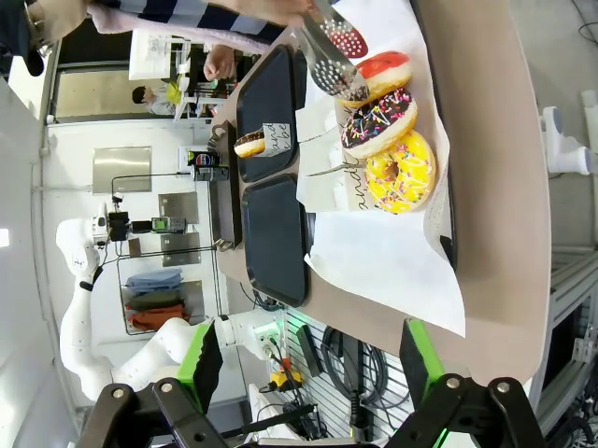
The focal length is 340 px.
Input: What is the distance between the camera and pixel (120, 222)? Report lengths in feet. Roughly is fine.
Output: 3 feet
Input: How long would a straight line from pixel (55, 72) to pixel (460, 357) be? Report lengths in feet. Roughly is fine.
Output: 16 feet
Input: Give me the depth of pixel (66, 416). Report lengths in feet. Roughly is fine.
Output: 9 feet
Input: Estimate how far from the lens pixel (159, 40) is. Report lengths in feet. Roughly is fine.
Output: 9 feet
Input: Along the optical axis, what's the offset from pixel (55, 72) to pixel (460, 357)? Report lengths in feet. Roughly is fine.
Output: -9 feet
